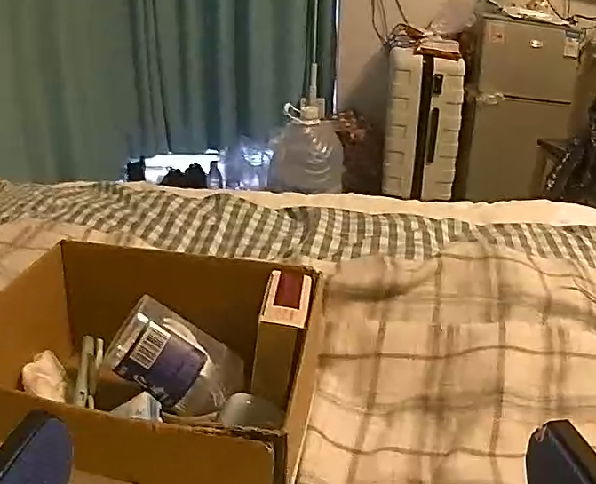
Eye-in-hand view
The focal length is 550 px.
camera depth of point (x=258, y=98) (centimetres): 243
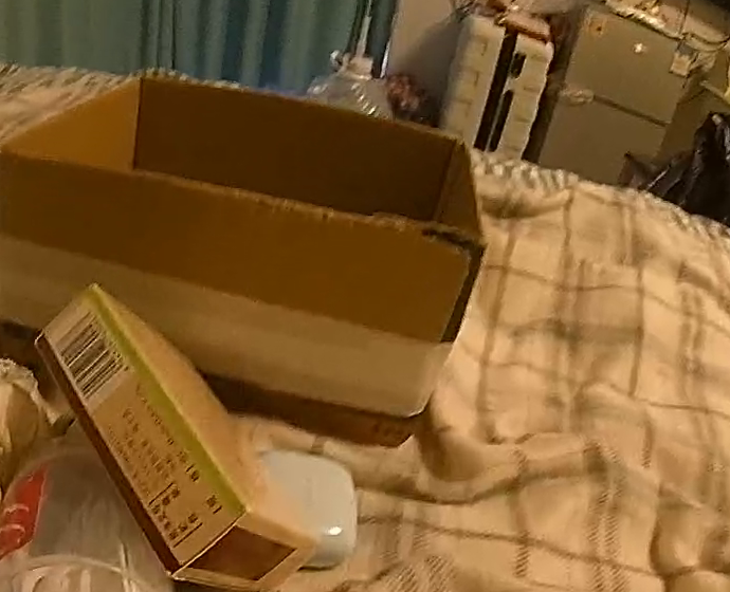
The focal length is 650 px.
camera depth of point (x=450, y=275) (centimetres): 27
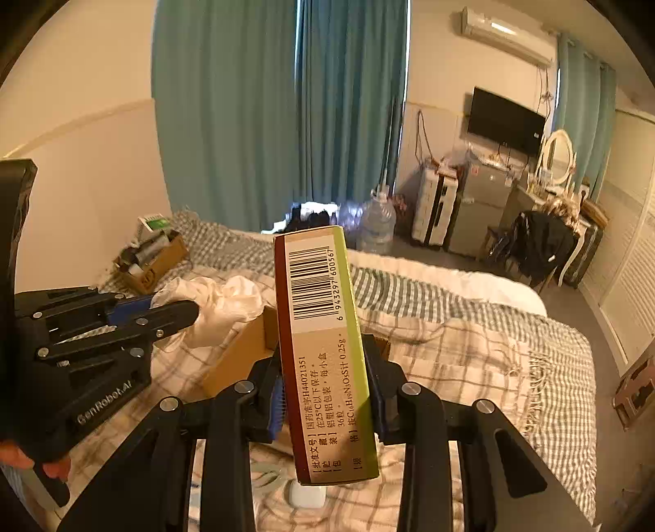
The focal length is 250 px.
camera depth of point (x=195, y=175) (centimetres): 105
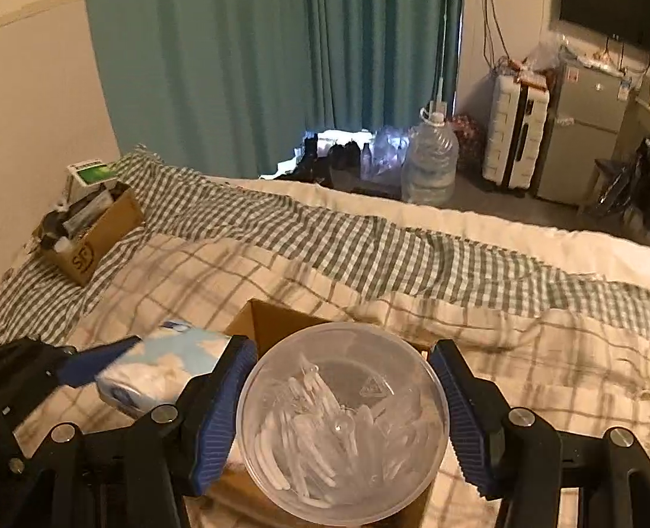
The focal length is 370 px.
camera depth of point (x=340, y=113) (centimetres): 231
